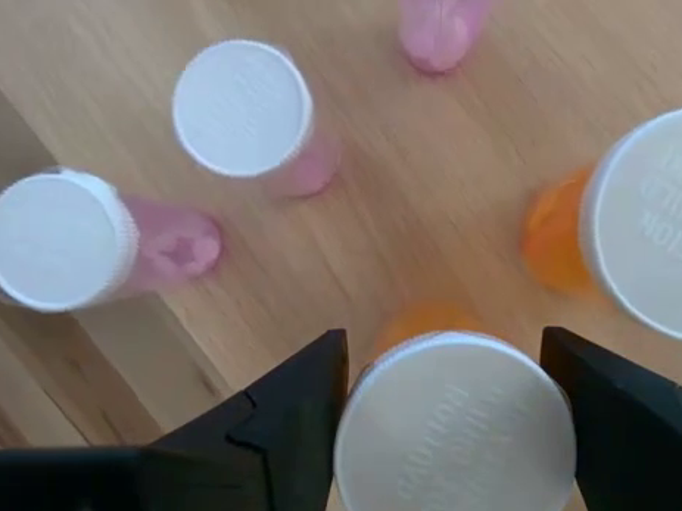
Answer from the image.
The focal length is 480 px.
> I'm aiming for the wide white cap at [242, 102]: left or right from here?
left
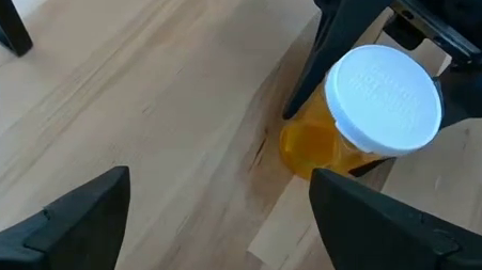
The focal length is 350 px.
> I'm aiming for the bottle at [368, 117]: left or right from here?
right
